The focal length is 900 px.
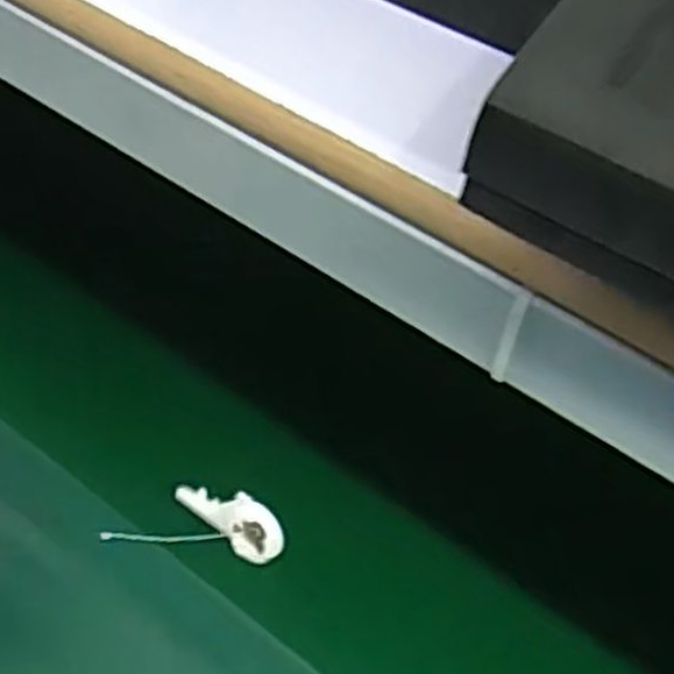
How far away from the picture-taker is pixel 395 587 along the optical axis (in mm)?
722

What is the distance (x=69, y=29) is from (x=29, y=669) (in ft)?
1.510

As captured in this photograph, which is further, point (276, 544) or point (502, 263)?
point (276, 544)

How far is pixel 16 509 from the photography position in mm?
643

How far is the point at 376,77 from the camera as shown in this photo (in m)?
0.336

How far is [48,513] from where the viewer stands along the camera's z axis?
2.118 ft

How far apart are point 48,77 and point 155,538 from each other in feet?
1.328

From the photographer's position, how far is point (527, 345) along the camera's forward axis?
0.275m

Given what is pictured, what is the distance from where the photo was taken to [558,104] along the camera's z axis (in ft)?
0.601

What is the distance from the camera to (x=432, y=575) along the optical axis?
2.365ft

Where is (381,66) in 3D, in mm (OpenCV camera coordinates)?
(16, -101, 331)

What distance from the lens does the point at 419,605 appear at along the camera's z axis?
2.363 ft

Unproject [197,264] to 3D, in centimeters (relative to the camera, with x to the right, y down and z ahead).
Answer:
(-12.3, -6.3, 77.6)

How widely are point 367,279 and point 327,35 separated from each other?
0.332 ft

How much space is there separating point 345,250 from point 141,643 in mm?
419

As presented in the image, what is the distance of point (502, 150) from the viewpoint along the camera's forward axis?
0.626ft

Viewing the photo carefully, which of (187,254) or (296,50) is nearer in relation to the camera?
(296,50)

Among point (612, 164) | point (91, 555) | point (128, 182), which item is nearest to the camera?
point (612, 164)

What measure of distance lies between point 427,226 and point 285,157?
0.051 m

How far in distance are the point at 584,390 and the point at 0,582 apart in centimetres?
49.1

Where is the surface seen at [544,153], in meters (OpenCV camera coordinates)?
(0.041, -0.037, 0.185)

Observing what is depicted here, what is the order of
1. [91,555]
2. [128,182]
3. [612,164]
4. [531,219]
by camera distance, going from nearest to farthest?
[612,164]
[531,219]
[91,555]
[128,182]
